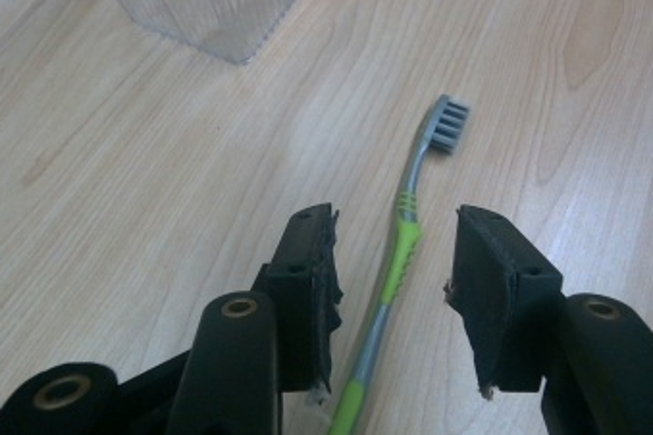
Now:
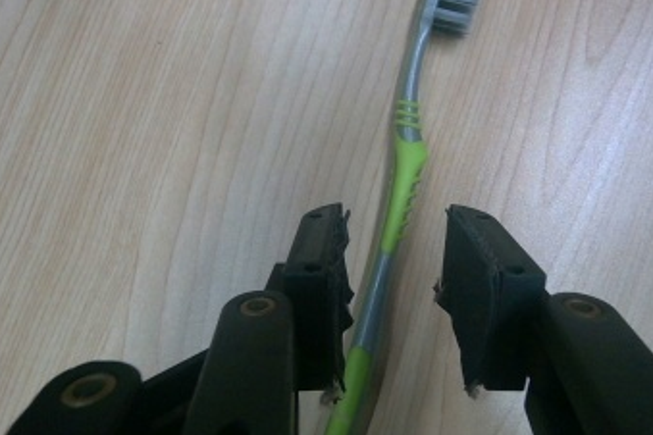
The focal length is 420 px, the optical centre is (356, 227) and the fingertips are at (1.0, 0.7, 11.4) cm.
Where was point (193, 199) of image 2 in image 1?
[226, 248]
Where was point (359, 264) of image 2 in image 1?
[359, 312]
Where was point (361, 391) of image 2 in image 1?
[355, 418]
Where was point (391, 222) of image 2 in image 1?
[390, 281]
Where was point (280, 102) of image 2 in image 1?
[308, 184]
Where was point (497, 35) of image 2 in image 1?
[475, 157]
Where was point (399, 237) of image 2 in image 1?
[395, 293]
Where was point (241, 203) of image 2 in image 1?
[266, 255]
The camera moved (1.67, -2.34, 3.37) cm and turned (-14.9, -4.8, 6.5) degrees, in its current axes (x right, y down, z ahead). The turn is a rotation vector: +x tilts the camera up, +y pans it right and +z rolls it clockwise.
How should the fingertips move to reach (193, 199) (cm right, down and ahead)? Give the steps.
In image 1: (226, 248)
Lens distortion: small
With the camera's turn undone = (226, 248) rotated by (14.9, 4.8, -6.5) degrees = (259, 151)
Shift in x = 259 - 193 = 66 px
Pixels from centre = 259 - 356 = -97 px
Depth = (focal length * move right - pixels from centre * move ahead) / shift = (420 * 1.67 - (-97) * 3.37) / 66 = (701.4 - (-326.89)) / 66 = 1028.29 / 66 = 15.6 cm
Right of the camera = (x - centre x) * depth / focal length = (193 - 356) * 15.6 / 420 = -6.1 cm
Down from the camera = (y - centre y) * depth / focal length = (199 - 227) * 15.6 / 420 = -1.0 cm
Offset = (right, down, depth) - fingertips = (-6.1, -1.0, 15.6) - (1.0, 0.7, 11.4) = (-7.1, -1.7, 4.2) cm
Between the fingers? no
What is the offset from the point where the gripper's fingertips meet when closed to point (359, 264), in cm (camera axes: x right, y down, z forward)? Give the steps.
In image 1: (359, 312)
Lens distortion: small
With the camera's turn undone = (359, 312) rotated by (14.9, 4.8, -6.5) degrees = (397, 199)
Shift in y = 199 - 264 = -65 px
Pixels from centre = 199 - 227 = -28 px
Depth = (focal length * move down - pixels from centre * move ahead) / shift = (420 * (-2.34) - (-28) * 3.37) / (-65) = (-982.8 - (-94.36)) / (-65) = -888.44 / (-65) = 13.7 cm
Right of the camera = (x - centre x) * depth / focal length = (359 - 356) * 13.7 / 420 = 0.1 cm
Down from the camera = (y - centre y) * depth / focal length = (264 - 227) * 13.7 / 420 = 1.2 cm
Offset = (right, down, depth) - fingertips = (0.1, 1.2, 13.7) - (1.0, 0.7, 11.4) = (-0.9, 0.5, 2.3) cm
Between the fingers? no
